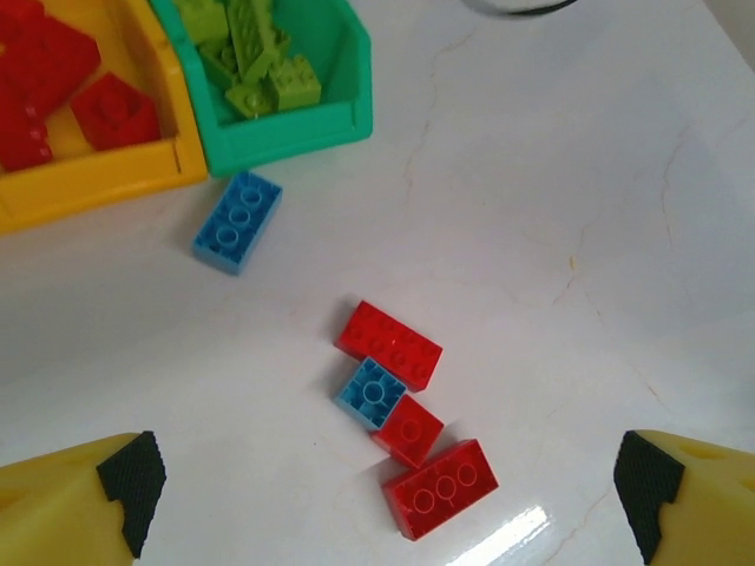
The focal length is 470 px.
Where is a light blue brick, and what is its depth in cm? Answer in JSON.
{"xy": [234, 226], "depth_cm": 28.9}
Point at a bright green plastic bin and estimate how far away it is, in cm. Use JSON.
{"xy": [326, 30], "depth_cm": 32.3}
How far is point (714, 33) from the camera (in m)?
0.603
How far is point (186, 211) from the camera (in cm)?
30.4
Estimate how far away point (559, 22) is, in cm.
50.5
